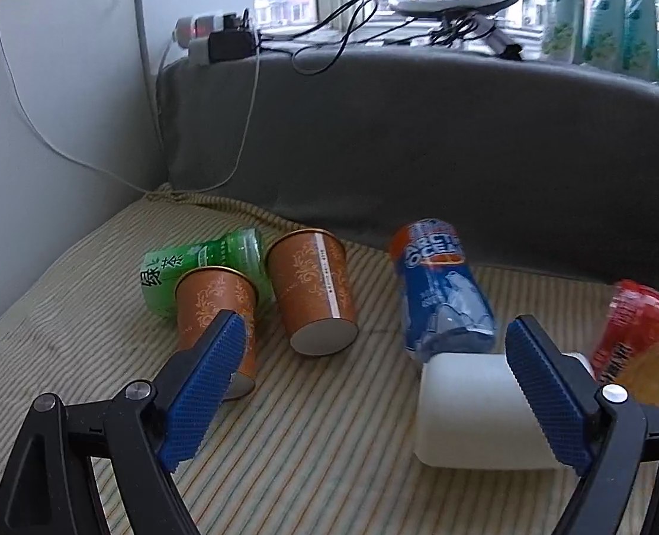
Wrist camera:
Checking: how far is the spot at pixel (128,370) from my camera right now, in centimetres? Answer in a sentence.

From the lens, the spot at pixel (128,370) is about 28.3 centimetres away.

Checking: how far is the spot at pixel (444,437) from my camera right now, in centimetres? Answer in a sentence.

From the lens, the spot at pixel (444,437) is about 17.0 centimetres away.

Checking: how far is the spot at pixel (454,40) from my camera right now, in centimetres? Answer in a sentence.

From the lens, the spot at pixel (454,40) is about 34.5 centimetres away.

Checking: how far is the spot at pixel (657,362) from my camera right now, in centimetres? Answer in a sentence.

From the lens, the spot at pixel (657,362) is about 15.2 centimetres away.

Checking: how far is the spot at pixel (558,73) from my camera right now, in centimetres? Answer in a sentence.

From the lens, the spot at pixel (558,73) is about 25.2 centimetres away.

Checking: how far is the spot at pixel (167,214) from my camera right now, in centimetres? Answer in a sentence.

From the lens, the spot at pixel (167,214) is about 48.8 centimetres away.

